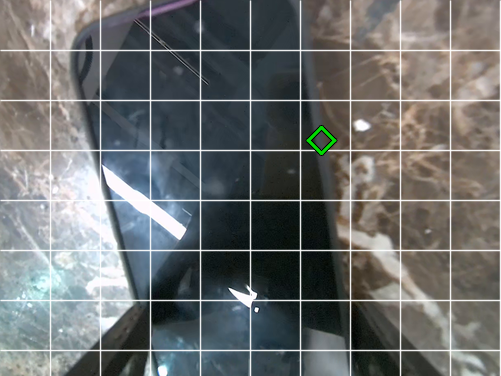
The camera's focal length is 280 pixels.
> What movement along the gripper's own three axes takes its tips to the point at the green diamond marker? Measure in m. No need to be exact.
Right by 0.02 metres; up by 0.06 metres; forward by 0.02 metres.
